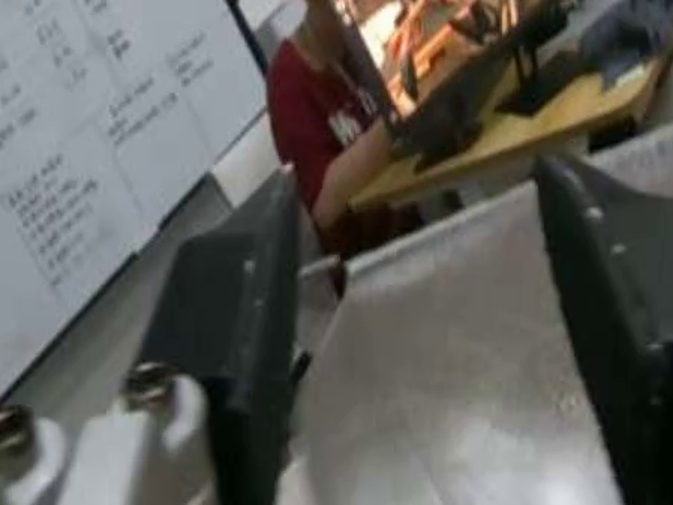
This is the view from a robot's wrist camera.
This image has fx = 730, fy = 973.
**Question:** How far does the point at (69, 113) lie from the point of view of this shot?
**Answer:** 2.20 m

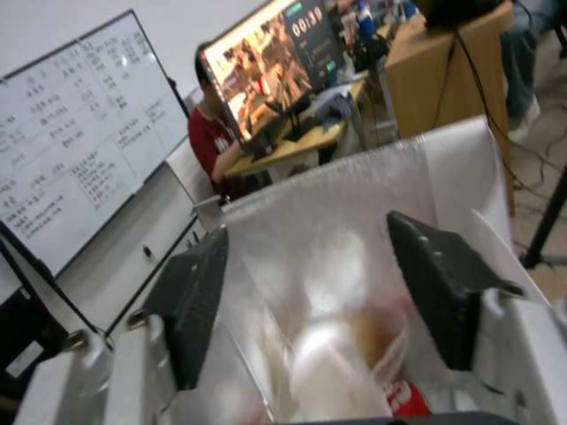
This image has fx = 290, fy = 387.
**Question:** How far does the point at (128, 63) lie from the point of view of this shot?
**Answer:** 2.07 m

